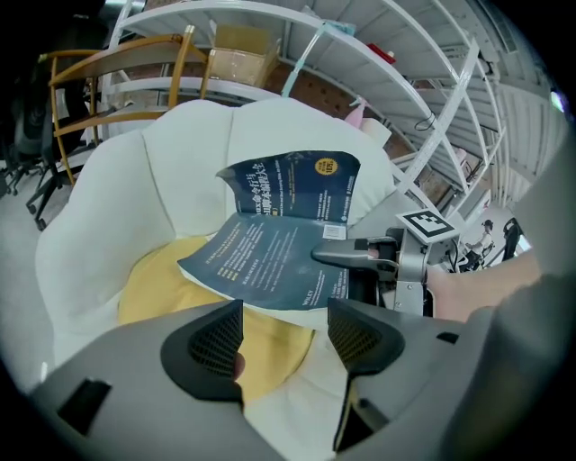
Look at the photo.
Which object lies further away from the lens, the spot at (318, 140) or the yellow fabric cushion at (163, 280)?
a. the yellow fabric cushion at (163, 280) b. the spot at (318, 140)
b
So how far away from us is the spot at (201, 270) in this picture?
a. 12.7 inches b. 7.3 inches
b
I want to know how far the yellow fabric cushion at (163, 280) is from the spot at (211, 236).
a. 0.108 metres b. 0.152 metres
b
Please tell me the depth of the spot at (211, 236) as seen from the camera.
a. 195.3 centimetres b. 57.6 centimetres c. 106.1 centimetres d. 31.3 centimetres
d
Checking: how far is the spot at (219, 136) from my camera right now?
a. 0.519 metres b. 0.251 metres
b
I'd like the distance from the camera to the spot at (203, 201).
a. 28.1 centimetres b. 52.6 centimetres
a
